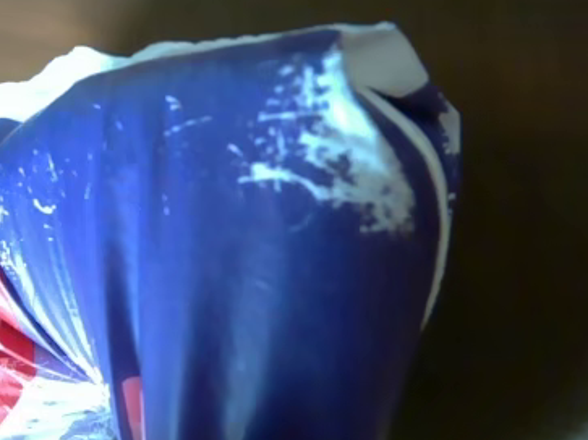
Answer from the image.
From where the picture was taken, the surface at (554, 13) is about 3.3in away.
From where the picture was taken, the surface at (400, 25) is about 3.8in away.
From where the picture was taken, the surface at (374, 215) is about 2.1in away.
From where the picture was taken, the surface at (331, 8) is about 4.0in away.
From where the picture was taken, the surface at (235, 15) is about 4.4in away.
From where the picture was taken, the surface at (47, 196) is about 2.5in away.
